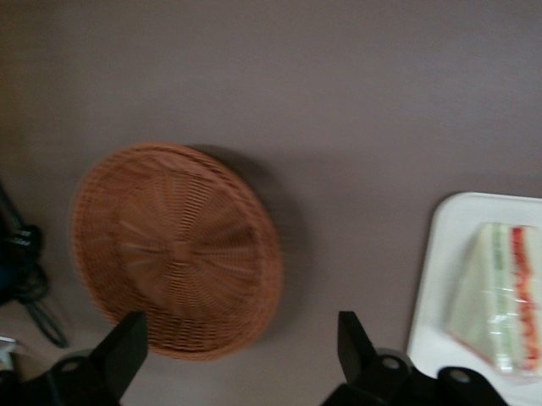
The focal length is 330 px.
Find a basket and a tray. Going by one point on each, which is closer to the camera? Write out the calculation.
Basket: at (174, 249), depth ≈ 45.6 cm
Tray: at (440, 279), depth ≈ 38.1 cm
Comparison: 38.1 < 45.6
Closer: tray
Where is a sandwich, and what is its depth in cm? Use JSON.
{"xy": [500, 295], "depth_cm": 36.5}
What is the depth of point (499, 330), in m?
0.363
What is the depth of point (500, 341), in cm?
36.4
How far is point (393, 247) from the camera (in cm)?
38.9
